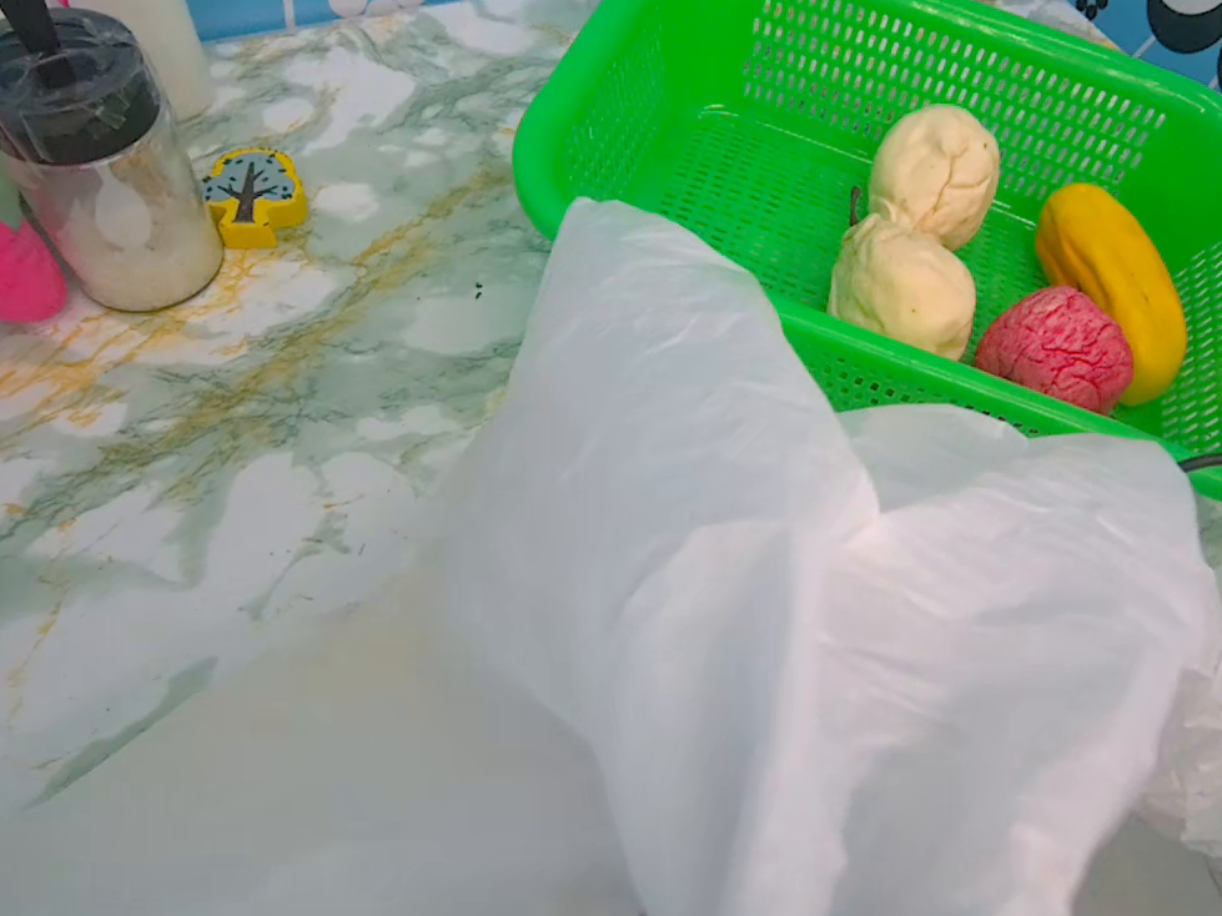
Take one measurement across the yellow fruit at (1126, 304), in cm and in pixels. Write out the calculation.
True size ≈ 12.1 cm
Endpoints: (1061, 190), (1171, 383)
Apparent size = √((1171 - 1061)² + (383 - 190)²) = 222 px
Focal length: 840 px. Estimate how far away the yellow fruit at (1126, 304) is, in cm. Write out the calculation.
Distance = focal length × true size / apparent size = 840 × 12.1 / 222 = 45.8 cm
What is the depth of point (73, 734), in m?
0.304
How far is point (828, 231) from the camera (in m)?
0.502
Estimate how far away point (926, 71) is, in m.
0.503
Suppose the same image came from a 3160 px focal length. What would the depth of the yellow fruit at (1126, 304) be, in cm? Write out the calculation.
Distance = focal length × true size / apparent size = 3160 × 12.1 / 222 = 172.2 cm
